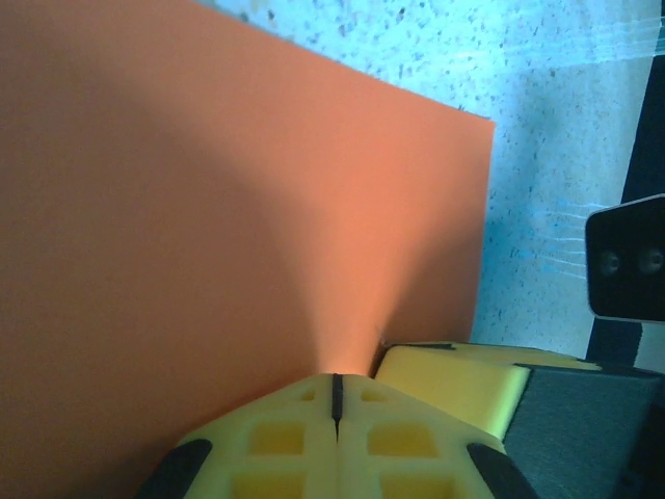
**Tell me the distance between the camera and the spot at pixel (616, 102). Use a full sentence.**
The camera sees the spot at pixel (616, 102) at a depth of 37.1 centimeters.

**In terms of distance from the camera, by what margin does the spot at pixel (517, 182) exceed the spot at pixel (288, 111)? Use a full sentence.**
The spot at pixel (517, 182) is farther from the camera than the spot at pixel (288, 111) by 11.5 centimeters.

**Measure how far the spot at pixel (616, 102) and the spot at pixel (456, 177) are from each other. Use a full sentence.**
Taking depth into account, the spot at pixel (616, 102) and the spot at pixel (456, 177) are 33.4 centimeters apart.

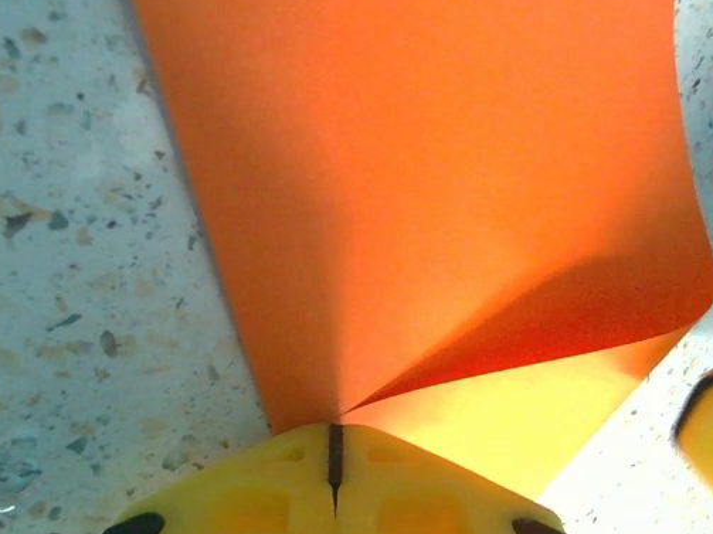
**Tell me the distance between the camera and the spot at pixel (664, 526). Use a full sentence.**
The camera sees the spot at pixel (664, 526) at a depth of 19.3 centimeters.

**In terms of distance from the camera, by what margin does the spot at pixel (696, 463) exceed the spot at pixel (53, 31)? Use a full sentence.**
The spot at pixel (696, 463) is farther from the camera than the spot at pixel (53, 31) by 4.1 centimeters.

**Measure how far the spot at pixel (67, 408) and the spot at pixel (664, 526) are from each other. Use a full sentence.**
Taking depth into account, the spot at pixel (67, 408) and the spot at pixel (664, 526) are 20.1 centimeters apart.

